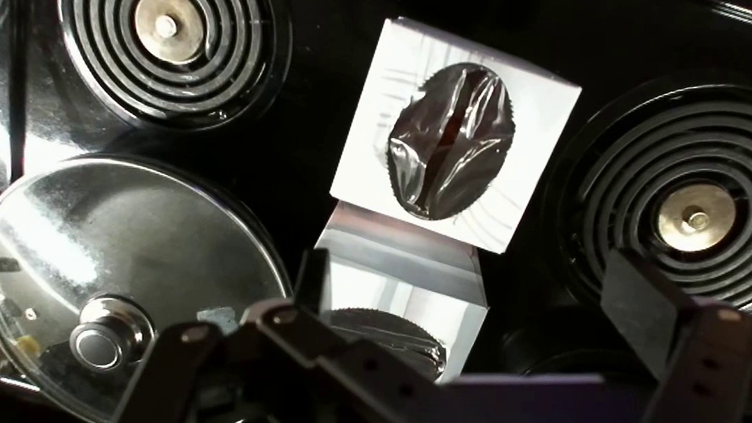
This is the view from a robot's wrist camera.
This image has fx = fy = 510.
With the gripper opened to 80 mm, will the white box near 417,49 fit between the fingers? Write 1 for yes and 0 for no.
0

What's the camera's distance to the white box near 417,49 (millimetres)? Roughly is fine.
268 mm

